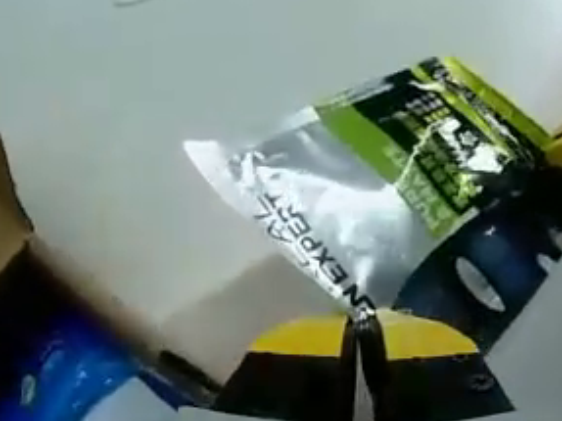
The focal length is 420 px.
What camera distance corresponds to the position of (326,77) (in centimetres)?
29.3

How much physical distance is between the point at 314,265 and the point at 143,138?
6.67 inches

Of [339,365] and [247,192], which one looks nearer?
[339,365]

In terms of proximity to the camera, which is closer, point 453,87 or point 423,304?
point 423,304

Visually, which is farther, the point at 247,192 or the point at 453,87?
the point at 453,87

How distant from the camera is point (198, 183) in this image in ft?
0.798

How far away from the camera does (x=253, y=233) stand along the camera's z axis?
0.761 ft

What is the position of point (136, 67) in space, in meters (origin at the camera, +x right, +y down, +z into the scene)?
(-0.109, -0.098, 0.278)

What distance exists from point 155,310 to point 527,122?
21.2 centimetres

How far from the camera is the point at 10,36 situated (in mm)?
279

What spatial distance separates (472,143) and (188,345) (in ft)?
0.549

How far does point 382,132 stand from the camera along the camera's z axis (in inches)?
6.43

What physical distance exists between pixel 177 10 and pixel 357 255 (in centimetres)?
27.4

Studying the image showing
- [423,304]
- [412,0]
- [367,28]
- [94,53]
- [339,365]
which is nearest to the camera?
[339,365]

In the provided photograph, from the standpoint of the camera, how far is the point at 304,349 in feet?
0.309

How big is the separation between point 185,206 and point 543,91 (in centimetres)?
32.7

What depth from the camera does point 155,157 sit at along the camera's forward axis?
247 millimetres

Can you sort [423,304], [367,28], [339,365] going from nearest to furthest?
[339,365], [423,304], [367,28]

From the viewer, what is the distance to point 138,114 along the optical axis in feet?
0.853

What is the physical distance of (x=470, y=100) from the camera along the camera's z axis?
0.590 ft

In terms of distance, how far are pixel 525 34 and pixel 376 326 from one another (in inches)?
16.02

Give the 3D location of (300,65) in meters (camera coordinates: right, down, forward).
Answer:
(0.013, -0.107, 0.296)

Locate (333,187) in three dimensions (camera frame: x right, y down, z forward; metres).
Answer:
(0.018, -0.008, 0.144)
